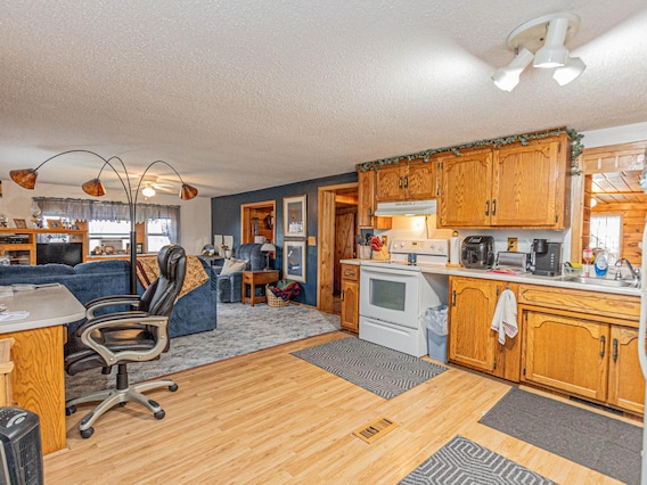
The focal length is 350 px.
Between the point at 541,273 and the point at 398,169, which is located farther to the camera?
the point at 398,169

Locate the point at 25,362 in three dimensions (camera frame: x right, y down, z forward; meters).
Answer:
(-1.60, 0.64, 1.84)

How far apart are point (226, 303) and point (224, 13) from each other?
5203 mm

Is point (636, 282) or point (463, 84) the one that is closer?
point (463, 84)

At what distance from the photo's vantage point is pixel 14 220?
20.3ft

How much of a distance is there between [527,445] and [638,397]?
95 cm

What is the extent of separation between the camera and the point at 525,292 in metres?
2.87

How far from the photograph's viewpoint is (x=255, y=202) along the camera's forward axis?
23.5 ft

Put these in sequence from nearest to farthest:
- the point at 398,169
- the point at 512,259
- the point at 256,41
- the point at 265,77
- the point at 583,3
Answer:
the point at 583,3
the point at 256,41
the point at 265,77
the point at 512,259
the point at 398,169

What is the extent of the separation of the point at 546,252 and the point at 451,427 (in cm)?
173

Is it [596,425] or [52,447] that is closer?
[52,447]

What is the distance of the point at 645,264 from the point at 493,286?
1.98 m

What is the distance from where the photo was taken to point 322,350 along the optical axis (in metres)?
3.69

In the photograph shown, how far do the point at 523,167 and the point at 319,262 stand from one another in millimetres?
3262

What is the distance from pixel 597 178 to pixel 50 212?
8395mm

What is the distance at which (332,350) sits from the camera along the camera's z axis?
370 cm

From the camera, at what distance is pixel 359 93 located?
2283mm

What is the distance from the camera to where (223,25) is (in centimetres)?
153

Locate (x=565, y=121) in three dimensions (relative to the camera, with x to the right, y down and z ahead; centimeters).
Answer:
(190, -95, 276)

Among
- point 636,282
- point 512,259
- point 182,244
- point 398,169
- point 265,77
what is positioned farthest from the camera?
point 182,244

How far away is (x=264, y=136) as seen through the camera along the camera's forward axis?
328 centimetres

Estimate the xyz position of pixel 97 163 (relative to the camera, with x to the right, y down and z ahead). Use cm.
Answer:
(-299, -105, 455)

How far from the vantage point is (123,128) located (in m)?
3.04
